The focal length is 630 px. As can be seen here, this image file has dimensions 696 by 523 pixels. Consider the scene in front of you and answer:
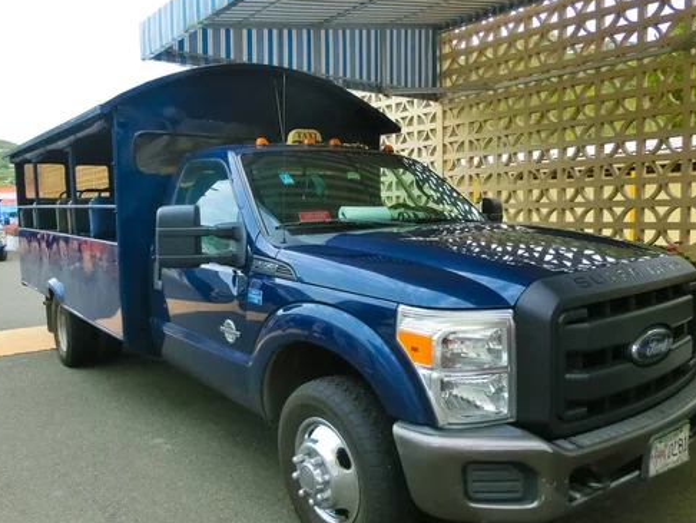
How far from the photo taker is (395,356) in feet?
7.96

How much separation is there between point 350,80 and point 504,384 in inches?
291

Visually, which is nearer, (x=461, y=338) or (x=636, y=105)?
(x=461, y=338)

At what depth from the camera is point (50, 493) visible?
3.45 meters

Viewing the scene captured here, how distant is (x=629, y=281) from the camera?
254cm

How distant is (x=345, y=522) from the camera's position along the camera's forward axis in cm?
270

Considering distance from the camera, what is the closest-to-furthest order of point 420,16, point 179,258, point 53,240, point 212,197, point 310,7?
point 179,258 < point 212,197 < point 53,240 < point 310,7 < point 420,16

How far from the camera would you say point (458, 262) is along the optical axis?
102 inches

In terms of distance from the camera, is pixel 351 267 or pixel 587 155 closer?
pixel 351 267

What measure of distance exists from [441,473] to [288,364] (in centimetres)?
113

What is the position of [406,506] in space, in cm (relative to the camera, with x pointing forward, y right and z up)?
(255, 23, -99)

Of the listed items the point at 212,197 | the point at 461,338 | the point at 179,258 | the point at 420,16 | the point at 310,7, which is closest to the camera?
the point at 461,338

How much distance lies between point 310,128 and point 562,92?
15.5 feet

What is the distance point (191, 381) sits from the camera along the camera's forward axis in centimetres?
555

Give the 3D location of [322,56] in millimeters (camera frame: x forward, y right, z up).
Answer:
(8447, -339, 2759)

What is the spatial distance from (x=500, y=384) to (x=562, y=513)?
0.51 meters

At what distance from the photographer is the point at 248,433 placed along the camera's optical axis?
432 cm

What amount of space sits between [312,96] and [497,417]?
3447 mm

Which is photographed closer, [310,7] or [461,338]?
[461,338]

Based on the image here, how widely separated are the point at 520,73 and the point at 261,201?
653 cm

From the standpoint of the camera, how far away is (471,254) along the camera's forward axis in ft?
8.82

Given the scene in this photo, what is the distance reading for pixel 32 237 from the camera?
694 centimetres

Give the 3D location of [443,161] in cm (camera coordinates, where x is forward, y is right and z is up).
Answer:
(1046, 158, 167)
